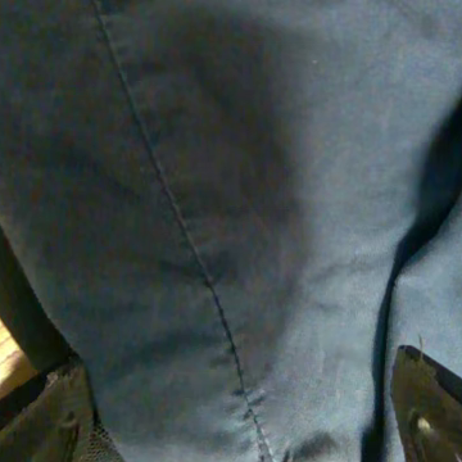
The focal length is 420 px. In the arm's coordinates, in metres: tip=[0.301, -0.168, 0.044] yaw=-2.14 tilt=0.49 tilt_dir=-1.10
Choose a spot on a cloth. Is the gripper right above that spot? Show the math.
Cloth: pixel (300, 184)
Where the gripper would land: (228, 364)
Gap right in the picture ≈ 0.024 m
Gap up in the picture ≈ 0.048 m
Picture right, in the arm's axes = (cos(yaw), sin(yaw)) = (cos(-2.14), sin(-2.14)) = (-0.539, -0.842)
Picture up, in the arm's axes = (-sin(yaw), cos(yaw)) = (0.842, -0.539)
Move = gap right * picture right + gap up * picture up = 0.024 * (-0.539, -0.842) + 0.048 * (0.842, -0.539) = (0.027, -0.046) m
New position = tip + move = (0.301, -0.168) + (0.027, -0.046) = (0.328, -0.214) m
Distance to move = sqrt(0.027^2 + (-0.046)^2) = 0.053 m
Lined up (within 0.02 m)? 0.053 >= 0.02, so no
